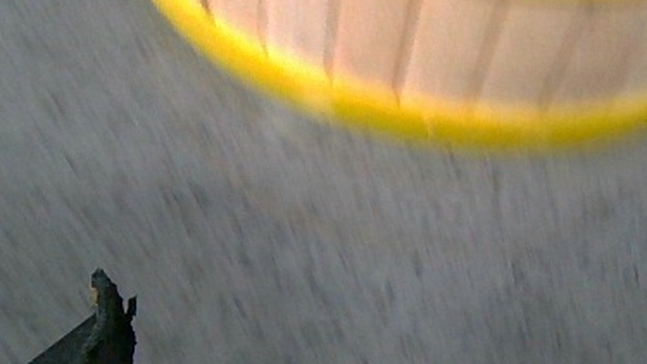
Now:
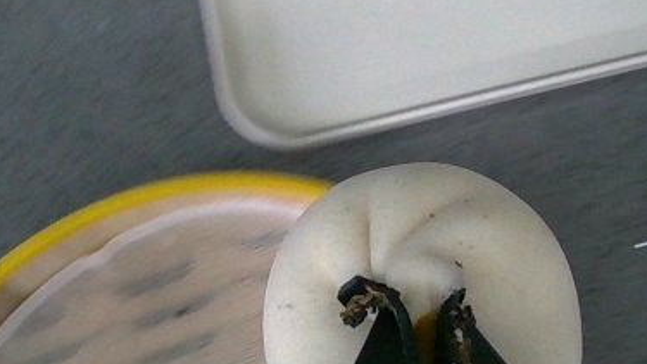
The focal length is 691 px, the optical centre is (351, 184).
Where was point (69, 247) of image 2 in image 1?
out of view
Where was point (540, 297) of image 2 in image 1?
moved
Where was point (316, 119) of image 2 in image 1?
out of view
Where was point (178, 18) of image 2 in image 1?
out of view
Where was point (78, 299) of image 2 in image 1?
out of view
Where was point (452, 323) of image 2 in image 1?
on the gripper
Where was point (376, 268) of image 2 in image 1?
moved
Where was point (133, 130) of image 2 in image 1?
out of view
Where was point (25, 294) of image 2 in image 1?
out of view
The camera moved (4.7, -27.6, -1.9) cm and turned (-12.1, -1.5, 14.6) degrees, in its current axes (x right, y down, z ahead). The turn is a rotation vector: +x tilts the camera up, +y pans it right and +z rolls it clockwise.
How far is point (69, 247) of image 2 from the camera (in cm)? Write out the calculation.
Same point in image 1: out of view, so can't triangulate
Depth ≈ 22.2 cm
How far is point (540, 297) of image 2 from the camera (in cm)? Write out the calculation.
Same point in image 1: it moved, so can't triangulate
Depth ≈ 10.6 cm
